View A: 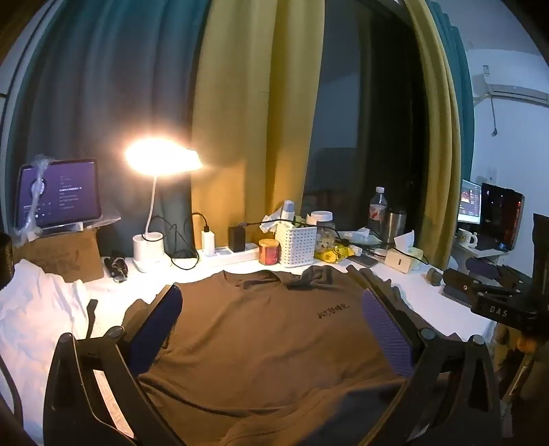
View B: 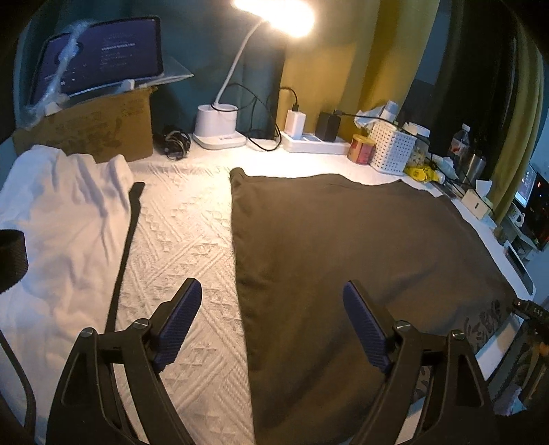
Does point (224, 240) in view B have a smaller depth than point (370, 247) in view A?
yes
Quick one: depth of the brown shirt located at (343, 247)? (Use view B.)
241 mm
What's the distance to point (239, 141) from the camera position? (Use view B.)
410 mm
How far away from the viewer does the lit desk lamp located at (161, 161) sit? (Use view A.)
386 mm
